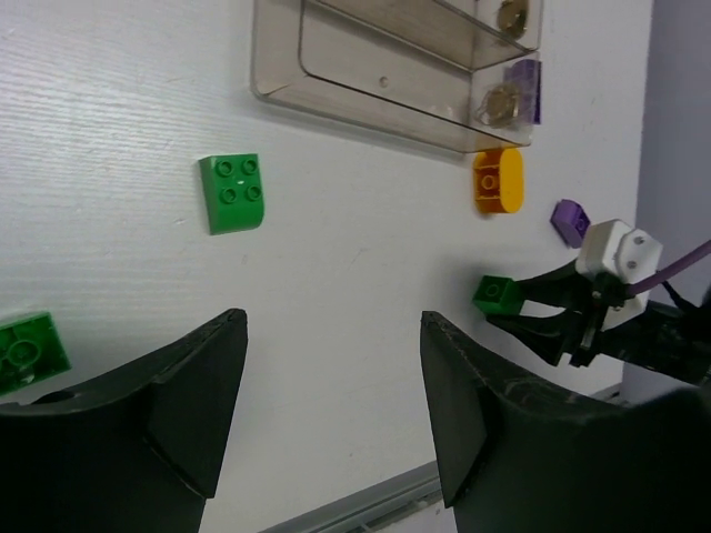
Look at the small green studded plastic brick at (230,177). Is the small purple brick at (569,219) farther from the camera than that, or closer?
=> farther
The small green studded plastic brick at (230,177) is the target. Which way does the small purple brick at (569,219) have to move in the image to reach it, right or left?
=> left
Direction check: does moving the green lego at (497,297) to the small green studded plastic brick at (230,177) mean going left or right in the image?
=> left
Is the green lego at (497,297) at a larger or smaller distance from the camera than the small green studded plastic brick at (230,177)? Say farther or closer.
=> farther
